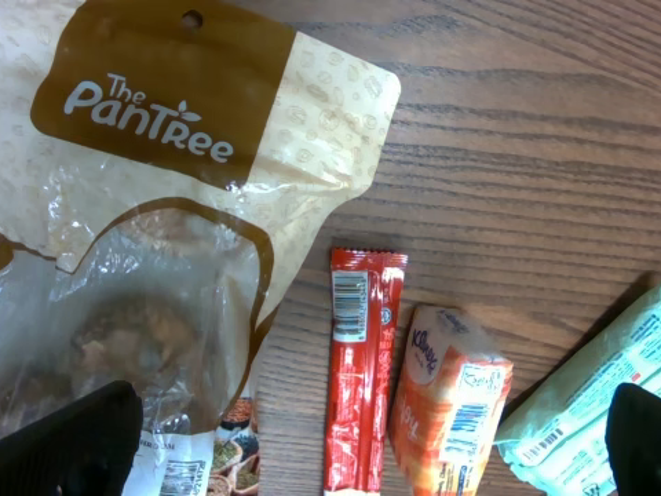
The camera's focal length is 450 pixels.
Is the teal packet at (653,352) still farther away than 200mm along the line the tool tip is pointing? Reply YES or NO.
NO
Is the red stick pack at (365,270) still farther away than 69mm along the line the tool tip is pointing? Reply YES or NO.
YES
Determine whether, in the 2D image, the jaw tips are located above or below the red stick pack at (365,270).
below
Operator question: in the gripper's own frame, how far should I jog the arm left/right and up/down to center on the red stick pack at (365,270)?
left: 0.001m, then down: 0.022m
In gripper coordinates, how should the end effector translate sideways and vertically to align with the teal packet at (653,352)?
right: 0.144m, then down: 0.073m
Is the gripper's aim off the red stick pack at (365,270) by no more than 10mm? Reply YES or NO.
NO
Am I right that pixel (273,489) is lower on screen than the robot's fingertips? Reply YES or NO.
YES
